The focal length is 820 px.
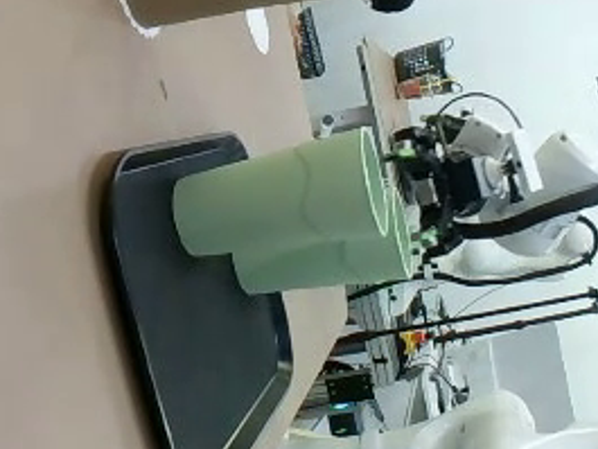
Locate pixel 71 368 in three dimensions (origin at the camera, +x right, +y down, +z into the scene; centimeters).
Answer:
(-13.2, 8.2, 45.3)

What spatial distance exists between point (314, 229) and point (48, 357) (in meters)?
0.24

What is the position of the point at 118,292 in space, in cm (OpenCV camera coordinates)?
(-12.0, 4.5, 53.3)

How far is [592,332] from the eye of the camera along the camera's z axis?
358.1 cm

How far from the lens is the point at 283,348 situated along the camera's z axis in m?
0.84

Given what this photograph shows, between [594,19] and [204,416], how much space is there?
338.4cm

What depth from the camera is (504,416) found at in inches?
41.54

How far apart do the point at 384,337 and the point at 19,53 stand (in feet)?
7.61

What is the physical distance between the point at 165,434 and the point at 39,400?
0.13 meters

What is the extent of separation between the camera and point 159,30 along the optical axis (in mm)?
680

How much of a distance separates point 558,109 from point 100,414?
3.46m

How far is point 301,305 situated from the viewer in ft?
3.21

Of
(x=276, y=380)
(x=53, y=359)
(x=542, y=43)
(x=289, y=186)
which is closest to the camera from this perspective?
(x=53, y=359)

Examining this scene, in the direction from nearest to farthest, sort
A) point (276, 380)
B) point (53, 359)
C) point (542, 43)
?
point (53, 359)
point (276, 380)
point (542, 43)

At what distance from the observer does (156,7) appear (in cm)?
62.1

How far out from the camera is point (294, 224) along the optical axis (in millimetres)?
616

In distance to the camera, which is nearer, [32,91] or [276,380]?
[32,91]

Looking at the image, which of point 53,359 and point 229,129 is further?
point 229,129

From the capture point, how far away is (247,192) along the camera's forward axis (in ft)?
2.04

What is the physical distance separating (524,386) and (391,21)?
1744mm

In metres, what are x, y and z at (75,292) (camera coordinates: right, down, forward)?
(-0.135, 0.040, 0.479)

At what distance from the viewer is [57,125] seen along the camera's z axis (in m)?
0.49
